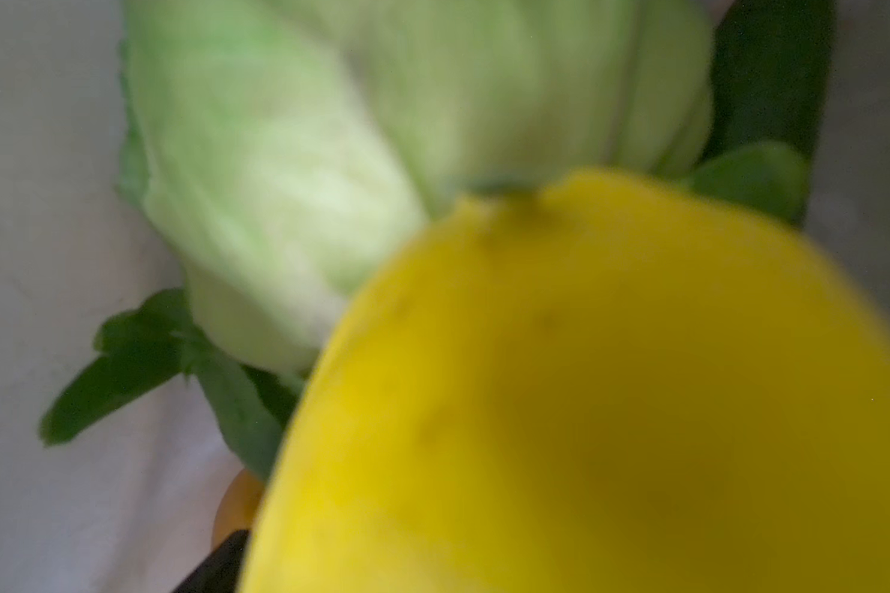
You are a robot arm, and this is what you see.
In image space, the end effector points at the green cabbage seen at (306, 150) after moving up.
I need to move sideways to line up with the green cabbage seen at (306, 150), and the move is 0.015 m left.
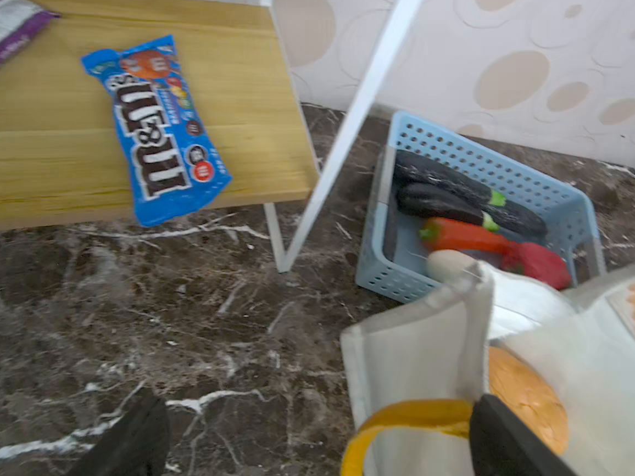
In image space, the end effector points at the packet after moving up.
I need to move sideways to line up with the packet, and the move is 0.098 m left.
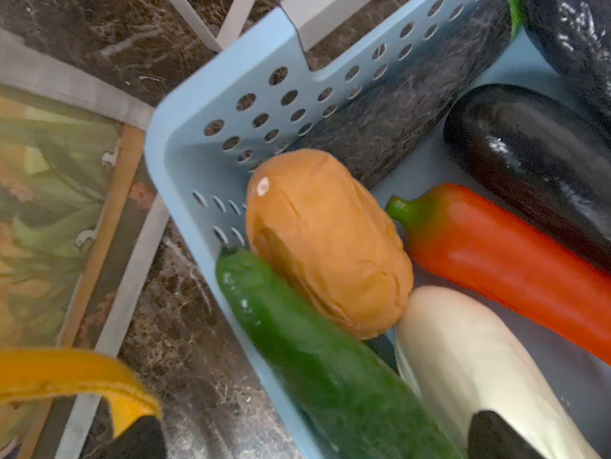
In image space, the end effector points at the blue basket seen at (203, 129) after moving up.
I need to move sideways to line up with the green cucumber seen at (332, 381), and the move is 0.005 m right.
